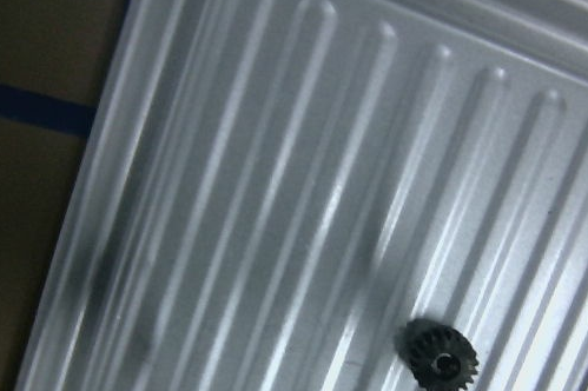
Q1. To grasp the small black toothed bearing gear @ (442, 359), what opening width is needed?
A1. Just about 2.1 cm.

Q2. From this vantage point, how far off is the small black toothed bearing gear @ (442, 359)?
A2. Estimated at 18.2 cm.

